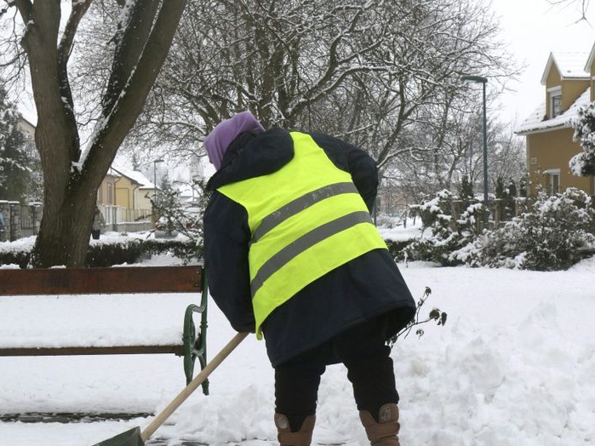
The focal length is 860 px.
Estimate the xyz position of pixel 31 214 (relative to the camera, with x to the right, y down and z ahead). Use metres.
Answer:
(-11.46, -0.38, 37.47)

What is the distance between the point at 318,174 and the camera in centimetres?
409

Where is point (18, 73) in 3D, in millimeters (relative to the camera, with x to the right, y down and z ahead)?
(-5481, -2930, 17138)

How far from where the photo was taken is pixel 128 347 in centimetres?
547

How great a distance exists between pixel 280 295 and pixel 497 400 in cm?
144

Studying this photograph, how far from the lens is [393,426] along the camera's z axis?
13.0ft

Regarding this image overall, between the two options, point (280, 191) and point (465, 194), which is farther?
point (465, 194)

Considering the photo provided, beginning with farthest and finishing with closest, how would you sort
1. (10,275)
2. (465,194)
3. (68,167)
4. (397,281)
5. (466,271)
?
(465,194)
(466,271)
(68,167)
(10,275)
(397,281)

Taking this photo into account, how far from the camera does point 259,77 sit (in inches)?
880

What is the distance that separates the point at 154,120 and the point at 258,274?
22964 millimetres

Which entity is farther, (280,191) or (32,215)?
(32,215)

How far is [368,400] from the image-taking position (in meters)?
3.99

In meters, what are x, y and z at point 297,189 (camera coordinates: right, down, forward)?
(0.00, -0.16, 4.00)

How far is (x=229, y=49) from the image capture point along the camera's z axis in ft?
67.7

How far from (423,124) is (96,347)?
2550cm

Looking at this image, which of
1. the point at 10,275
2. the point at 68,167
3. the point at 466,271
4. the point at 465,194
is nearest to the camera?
the point at 10,275

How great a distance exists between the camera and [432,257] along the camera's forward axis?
21.6 m

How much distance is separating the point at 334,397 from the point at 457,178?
38074 millimetres

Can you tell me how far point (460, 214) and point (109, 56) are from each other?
32.7 feet

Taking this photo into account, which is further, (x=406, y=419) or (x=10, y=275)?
(x=10, y=275)

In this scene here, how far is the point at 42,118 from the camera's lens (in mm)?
13601

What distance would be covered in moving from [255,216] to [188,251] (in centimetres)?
1755

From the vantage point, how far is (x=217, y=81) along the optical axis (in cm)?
2097
